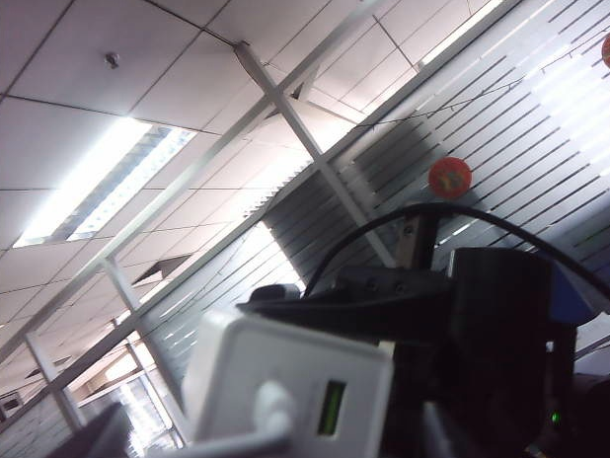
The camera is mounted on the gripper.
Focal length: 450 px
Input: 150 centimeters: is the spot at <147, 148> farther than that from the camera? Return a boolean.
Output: true
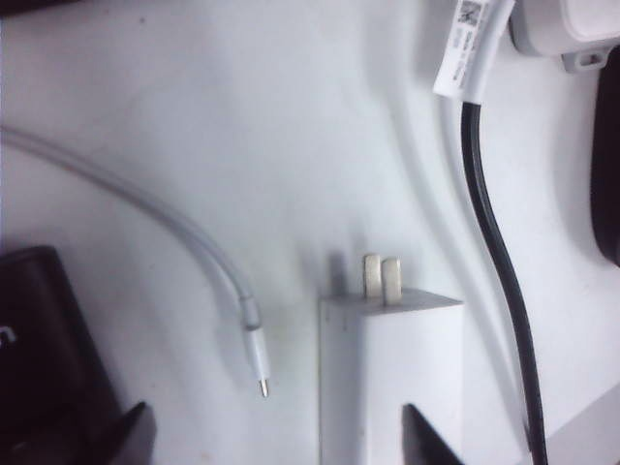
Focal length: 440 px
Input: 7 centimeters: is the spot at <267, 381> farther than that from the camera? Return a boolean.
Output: true
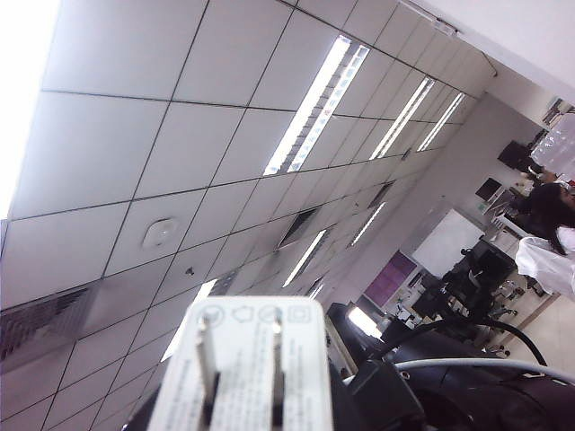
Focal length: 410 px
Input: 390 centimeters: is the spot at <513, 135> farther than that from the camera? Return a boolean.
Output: true
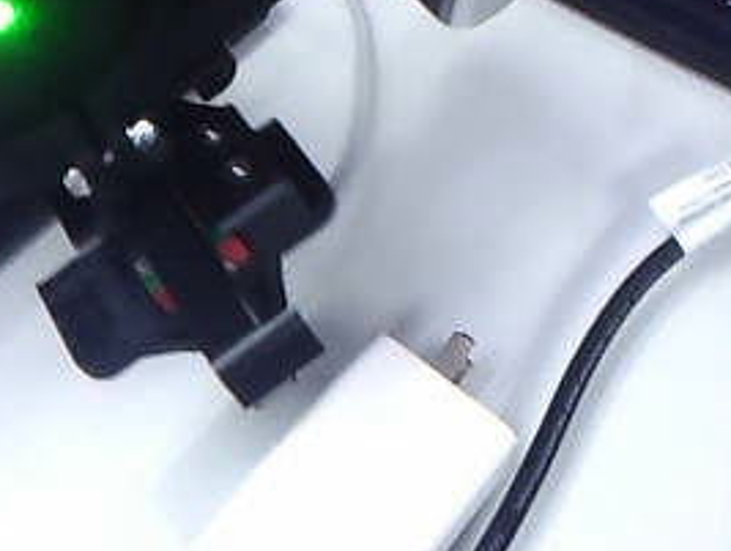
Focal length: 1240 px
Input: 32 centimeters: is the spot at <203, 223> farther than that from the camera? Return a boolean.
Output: false
